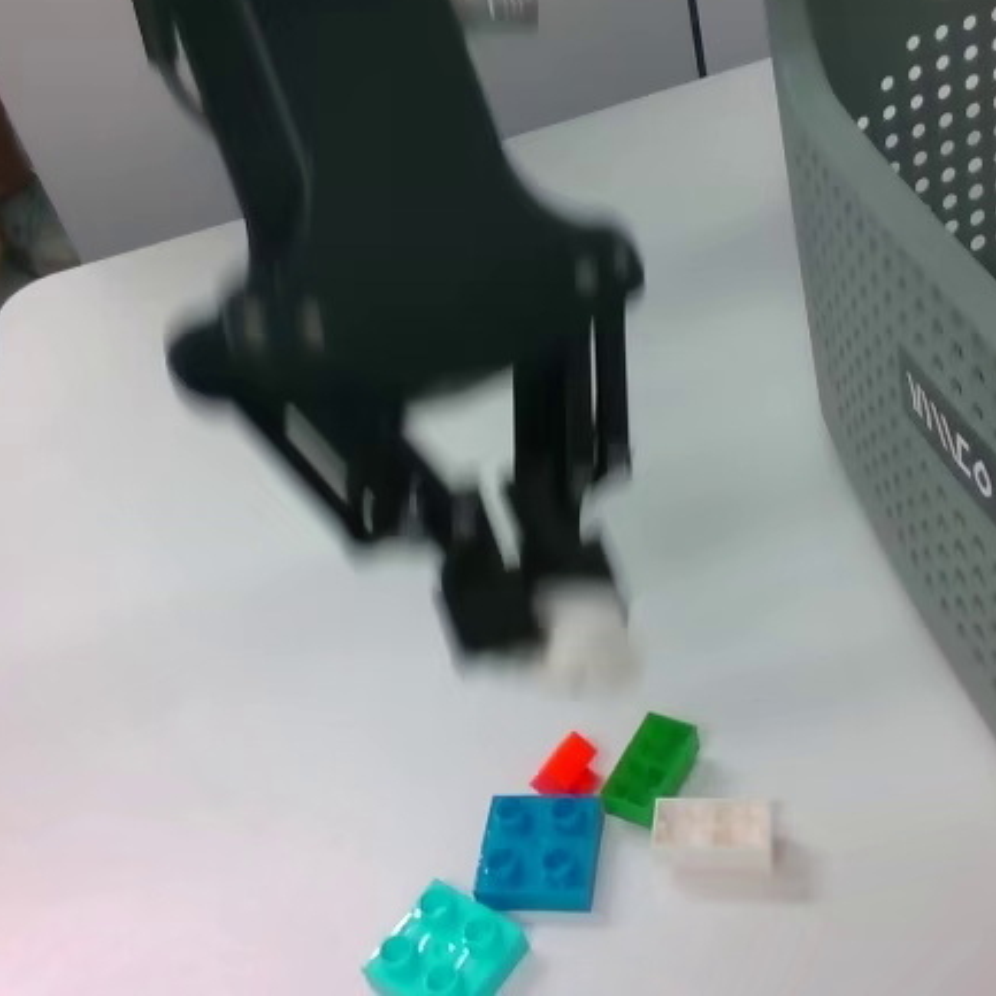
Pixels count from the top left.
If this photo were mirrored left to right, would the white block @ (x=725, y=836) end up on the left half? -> yes
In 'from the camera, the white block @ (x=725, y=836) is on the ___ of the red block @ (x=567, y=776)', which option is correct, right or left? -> right
